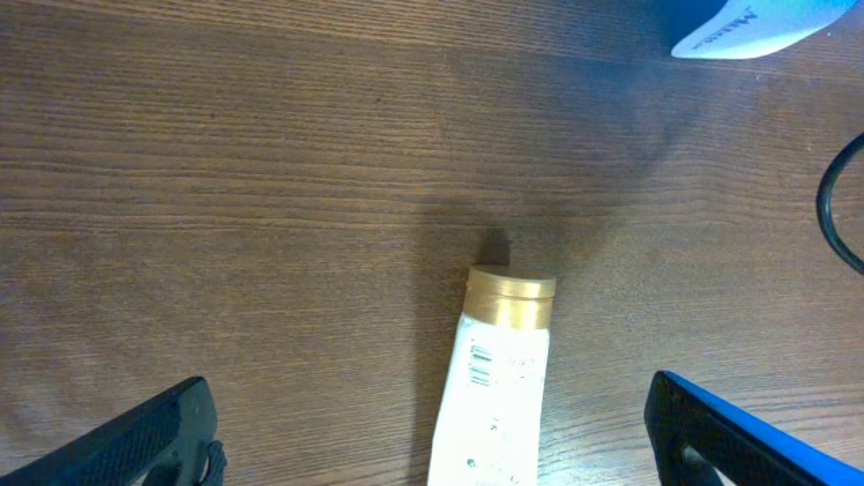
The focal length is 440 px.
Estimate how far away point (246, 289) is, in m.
0.23
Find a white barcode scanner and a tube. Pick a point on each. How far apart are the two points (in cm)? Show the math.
White barcode scanner: pixel (753, 27), depth ≈ 25.6 cm
Tube: pixel (488, 425), depth ≈ 23.8 cm
Gap in the image plane ≈ 27.7 cm
Depth gap = 25.6 - 23.8 = 1.8 cm
Straight-line distance = √(gap in the image plane² + depth gap²) = √(27.7² + 1.8²) = 27.8 cm
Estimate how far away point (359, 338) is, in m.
0.25
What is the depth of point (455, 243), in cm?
26.2
